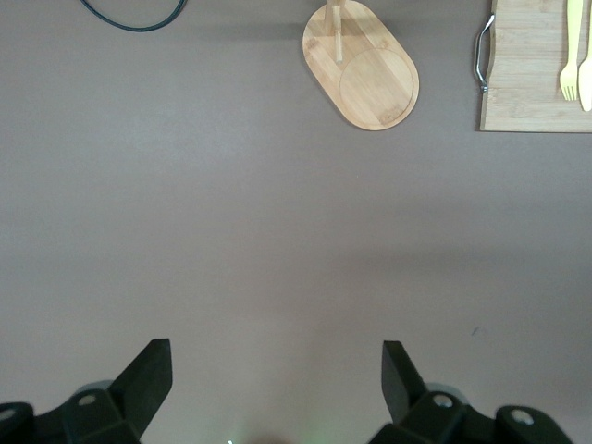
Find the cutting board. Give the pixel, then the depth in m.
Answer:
[534, 67], 0.561 m

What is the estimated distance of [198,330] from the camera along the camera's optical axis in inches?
26.23

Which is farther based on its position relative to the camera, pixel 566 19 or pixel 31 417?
pixel 566 19

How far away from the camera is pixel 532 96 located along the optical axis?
0.57 m

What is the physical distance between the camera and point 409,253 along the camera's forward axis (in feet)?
2.08

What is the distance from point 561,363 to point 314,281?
489 mm

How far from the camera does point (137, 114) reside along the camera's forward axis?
23.73 inches

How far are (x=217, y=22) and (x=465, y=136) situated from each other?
1.473 ft

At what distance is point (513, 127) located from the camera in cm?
57.9

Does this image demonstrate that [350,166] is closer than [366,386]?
Yes

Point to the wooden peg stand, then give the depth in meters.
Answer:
(362, 63), 0.574 meters

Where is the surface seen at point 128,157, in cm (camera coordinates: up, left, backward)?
(11.8, 29.5, -61.5)

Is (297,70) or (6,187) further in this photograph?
(6,187)

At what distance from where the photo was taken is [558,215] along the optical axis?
61.8 centimetres

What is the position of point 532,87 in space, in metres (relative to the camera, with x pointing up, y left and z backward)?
(0.221, -0.372, -0.567)

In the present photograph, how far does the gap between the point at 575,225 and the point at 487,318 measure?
22.3 cm

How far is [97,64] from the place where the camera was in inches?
23.25

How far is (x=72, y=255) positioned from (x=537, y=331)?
863 millimetres

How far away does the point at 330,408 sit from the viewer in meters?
0.69
